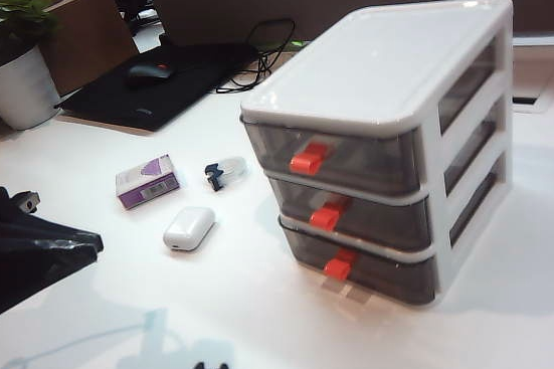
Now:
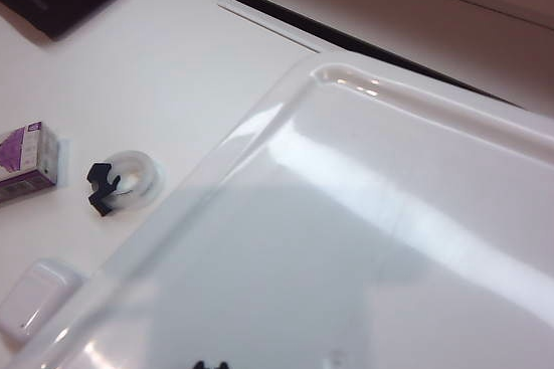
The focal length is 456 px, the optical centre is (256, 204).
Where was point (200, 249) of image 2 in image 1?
hidden
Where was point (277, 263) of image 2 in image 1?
hidden
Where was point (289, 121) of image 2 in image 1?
hidden
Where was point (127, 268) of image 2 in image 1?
[242, 205]
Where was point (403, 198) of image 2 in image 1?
hidden
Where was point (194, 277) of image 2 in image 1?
hidden
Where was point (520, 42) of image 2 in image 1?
hidden
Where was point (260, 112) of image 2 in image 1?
hidden
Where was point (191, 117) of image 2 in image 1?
hidden
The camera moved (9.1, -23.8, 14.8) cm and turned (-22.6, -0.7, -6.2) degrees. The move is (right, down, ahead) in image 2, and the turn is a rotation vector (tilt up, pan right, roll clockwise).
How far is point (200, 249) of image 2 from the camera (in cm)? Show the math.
Same point in image 1: hidden, so can't triangulate
Depth ≈ 31.2 cm
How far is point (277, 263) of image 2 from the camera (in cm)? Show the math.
Same point in image 1: hidden, so can't triangulate
Depth ≈ 29.1 cm
